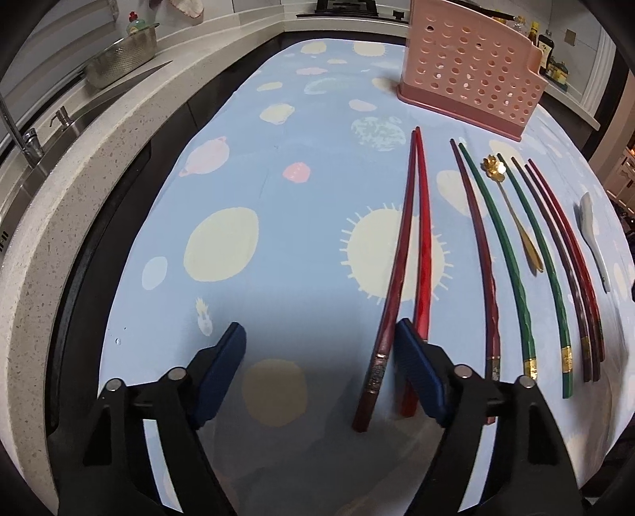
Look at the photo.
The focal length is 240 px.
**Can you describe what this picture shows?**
A black two-fingered gripper is held over a light blue patterned surface in a kitchen, with red, dark red and green chopsticks, a gold spoon, a pale grey utensil and a pink perforated holder on it.

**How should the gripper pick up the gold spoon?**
Grasp it gently by its thin handle, so that it doesn't slip or bend.

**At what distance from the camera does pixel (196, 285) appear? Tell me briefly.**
The camera is 130 mm from pixel (196, 285).

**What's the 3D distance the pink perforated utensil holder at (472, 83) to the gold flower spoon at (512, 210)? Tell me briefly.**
They're about 159 mm apart.

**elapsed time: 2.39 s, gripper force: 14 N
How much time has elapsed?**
The elapsed time is 2.39 s.

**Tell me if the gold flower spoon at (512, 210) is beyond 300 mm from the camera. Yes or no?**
no

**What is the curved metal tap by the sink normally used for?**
It is normally used to run water for washing and rinsing.

